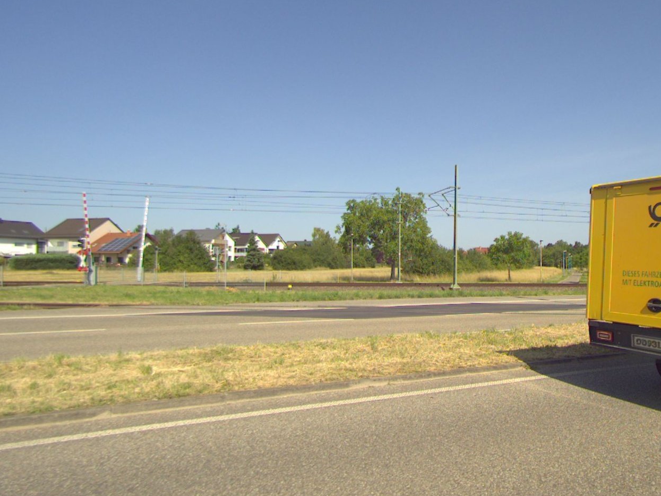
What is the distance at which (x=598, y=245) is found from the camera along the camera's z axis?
13.8 ft

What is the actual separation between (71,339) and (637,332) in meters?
9.82

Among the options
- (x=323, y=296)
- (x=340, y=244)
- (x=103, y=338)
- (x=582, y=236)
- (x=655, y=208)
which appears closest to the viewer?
(x=655, y=208)

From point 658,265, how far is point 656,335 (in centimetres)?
52

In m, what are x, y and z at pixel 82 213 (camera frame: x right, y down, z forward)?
(-14.81, -1.96, 34.00)

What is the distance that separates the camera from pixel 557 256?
15.1 ft

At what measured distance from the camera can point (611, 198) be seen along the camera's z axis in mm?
4104

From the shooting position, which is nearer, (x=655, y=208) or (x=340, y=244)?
(x=655, y=208)

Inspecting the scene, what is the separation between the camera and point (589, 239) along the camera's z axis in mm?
4300

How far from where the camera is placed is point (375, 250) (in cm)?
5658

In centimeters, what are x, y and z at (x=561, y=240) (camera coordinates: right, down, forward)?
(212, -7, 457)

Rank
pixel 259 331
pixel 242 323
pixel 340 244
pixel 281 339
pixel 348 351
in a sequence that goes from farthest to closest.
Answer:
pixel 340 244
pixel 242 323
pixel 259 331
pixel 281 339
pixel 348 351

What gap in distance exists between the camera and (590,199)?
4229 mm

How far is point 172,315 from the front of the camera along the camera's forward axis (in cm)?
1442

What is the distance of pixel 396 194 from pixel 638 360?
49439 millimetres

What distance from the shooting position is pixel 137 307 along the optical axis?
55.2 feet

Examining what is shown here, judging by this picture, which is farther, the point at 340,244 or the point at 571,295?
the point at 340,244

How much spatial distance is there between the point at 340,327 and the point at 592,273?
8.10 metres

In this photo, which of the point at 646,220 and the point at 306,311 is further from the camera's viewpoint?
the point at 306,311

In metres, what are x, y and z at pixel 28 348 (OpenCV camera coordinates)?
(-5.00, 1.62, 9.51)

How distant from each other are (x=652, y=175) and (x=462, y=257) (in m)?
74.9

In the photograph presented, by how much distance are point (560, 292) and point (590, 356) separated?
1.96ft

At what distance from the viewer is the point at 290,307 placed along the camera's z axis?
16.6m
